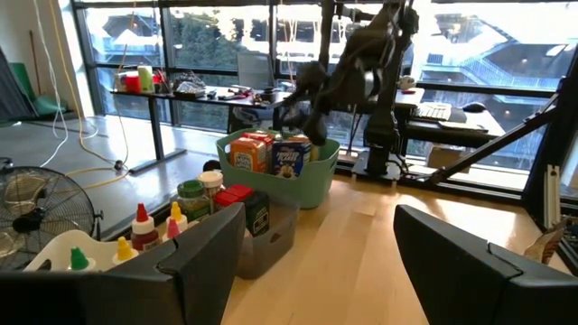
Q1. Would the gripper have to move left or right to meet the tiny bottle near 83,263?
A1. Left

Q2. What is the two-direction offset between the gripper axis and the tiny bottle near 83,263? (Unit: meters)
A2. Left: 0.232 m, down: 0.148 m

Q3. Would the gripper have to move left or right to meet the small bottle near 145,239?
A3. Left

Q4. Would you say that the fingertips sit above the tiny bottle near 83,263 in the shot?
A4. Yes

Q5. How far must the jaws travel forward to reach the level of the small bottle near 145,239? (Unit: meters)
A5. 0.238 m

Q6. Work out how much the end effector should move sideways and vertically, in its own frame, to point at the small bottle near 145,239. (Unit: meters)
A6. Left: 0.208 m, down: 0.173 m

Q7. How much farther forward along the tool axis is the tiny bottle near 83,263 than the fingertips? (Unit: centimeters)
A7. 15.7 cm

